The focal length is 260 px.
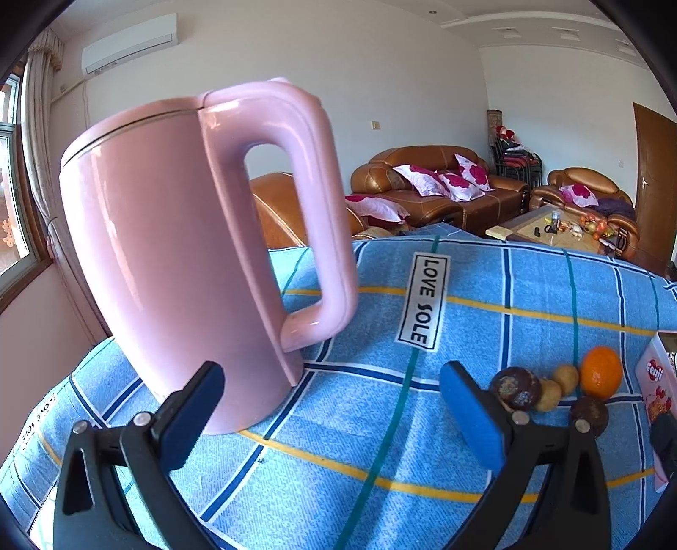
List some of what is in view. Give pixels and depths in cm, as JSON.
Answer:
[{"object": "tall pink kettle", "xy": [182, 262], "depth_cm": 11.4}, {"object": "dark fruit", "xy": [514, 387], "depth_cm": 13.2}]

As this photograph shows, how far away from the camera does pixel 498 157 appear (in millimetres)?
2797

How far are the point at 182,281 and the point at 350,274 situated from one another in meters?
0.094

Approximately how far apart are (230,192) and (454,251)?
0.696 feet

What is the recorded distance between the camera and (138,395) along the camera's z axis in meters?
0.189

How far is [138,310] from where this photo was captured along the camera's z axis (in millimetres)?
109

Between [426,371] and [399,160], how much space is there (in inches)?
94.59

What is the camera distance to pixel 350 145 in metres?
2.159

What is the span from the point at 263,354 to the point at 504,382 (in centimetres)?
16.9

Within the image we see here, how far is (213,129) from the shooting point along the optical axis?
100 mm

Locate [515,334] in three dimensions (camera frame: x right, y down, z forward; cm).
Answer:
(15.8, 3.9, 17.9)

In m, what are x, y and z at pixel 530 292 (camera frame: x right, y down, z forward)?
(0.187, 0.003, 0.190)

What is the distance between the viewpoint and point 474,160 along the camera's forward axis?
261.1 centimetres

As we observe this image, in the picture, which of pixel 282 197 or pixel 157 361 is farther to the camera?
pixel 282 197

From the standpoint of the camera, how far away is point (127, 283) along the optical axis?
0.333 ft

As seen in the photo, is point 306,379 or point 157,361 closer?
point 157,361

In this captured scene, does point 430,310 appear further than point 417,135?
No

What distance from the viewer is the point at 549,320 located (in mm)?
171
